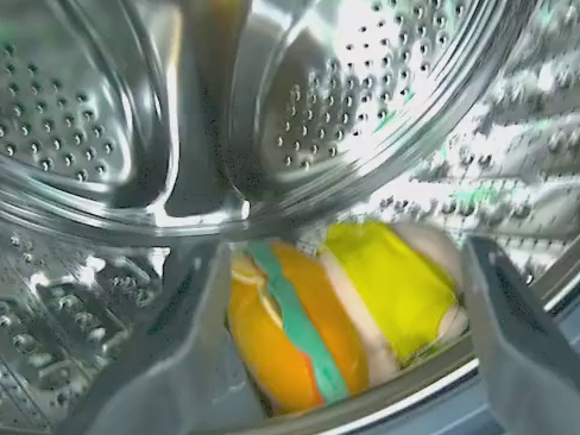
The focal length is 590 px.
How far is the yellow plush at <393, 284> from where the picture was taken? It's 35.6 centimetres away.
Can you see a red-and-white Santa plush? No
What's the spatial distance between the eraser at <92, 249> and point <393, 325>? I don't see any eraser in this image.
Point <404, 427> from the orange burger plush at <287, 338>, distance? Roughly 11.0 centimetres.
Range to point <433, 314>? It's roughly 34.3 centimetres from the lens.
